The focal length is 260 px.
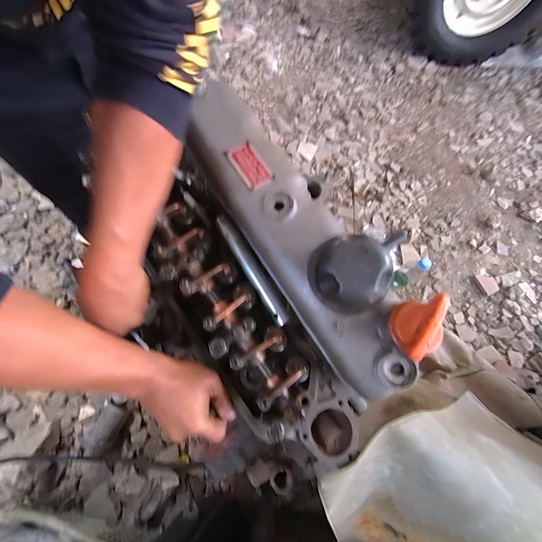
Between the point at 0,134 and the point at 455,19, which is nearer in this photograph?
the point at 0,134

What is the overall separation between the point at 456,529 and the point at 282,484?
0.242 meters

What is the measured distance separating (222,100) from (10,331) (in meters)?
0.333

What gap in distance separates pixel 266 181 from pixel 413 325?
224mm

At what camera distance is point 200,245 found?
36.8 centimetres

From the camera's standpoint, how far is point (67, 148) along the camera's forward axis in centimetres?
45.6

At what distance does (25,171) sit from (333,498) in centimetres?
71.6

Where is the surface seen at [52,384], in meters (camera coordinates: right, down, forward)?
(-0.184, 0.096, 0.217)

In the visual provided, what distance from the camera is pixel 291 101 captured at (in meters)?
1.415

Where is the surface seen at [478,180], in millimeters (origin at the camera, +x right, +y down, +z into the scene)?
(988, -430, 1226)

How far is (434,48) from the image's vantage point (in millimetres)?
1512

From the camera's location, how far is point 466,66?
5.076 ft

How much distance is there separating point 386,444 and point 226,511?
599 millimetres

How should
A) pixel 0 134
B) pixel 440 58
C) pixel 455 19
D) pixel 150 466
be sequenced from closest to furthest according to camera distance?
pixel 0 134 < pixel 150 466 < pixel 455 19 < pixel 440 58

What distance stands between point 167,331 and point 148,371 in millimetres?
202

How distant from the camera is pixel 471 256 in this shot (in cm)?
106.5

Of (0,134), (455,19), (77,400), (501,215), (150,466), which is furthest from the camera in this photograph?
(455,19)

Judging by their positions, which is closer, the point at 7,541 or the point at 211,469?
the point at 211,469

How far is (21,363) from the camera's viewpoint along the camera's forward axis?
19.8 cm

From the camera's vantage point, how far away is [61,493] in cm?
73.7

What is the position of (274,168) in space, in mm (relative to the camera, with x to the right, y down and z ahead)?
(5, -125, 315)

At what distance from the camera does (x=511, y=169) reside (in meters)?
1.257

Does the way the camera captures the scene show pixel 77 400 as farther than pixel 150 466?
Yes
